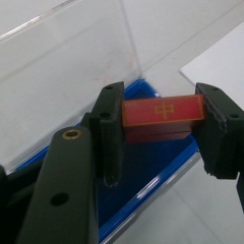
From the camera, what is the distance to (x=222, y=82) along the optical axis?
0.706 ft

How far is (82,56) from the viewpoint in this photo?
0.235 metres

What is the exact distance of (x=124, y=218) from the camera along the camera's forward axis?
0.518 ft

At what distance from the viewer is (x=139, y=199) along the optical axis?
0.161 m

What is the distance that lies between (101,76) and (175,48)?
87 mm

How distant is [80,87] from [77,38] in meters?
0.061

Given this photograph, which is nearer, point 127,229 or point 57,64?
point 127,229

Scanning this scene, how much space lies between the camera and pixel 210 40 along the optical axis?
9.37 inches

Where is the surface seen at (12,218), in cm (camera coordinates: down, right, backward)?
(2.8, -3.1, -6.6)

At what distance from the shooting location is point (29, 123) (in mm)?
207

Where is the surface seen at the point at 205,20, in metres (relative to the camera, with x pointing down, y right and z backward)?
(-0.119, 0.099, -0.250)

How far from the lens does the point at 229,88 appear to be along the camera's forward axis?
0.698 feet

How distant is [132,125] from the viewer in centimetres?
9.5

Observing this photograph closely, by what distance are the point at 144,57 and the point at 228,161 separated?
17.2cm

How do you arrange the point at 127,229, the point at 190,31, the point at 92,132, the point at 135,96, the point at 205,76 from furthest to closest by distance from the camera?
the point at 190,31 > the point at 205,76 > the point at 135,96 > the point at 127,229 > the point at 92,132

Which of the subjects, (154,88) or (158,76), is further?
(158,76)

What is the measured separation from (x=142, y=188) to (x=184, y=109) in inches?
3.53
